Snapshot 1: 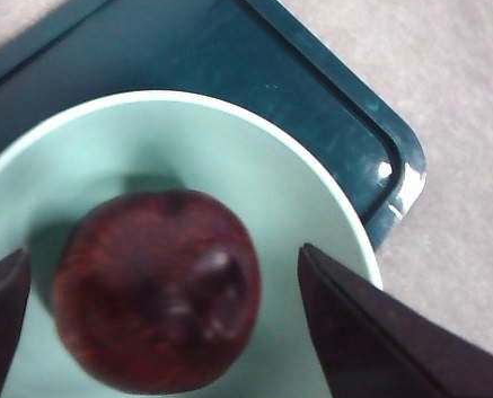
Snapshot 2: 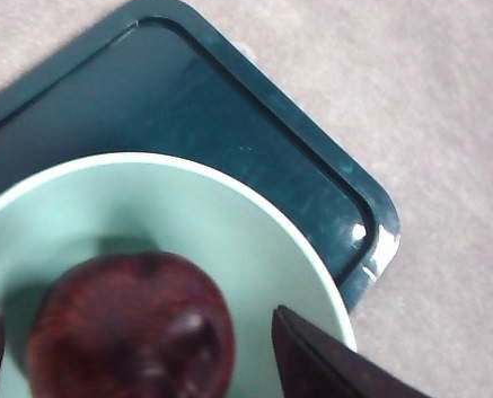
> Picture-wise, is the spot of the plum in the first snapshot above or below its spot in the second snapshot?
Above.
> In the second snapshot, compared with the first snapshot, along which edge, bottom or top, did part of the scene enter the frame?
Top.
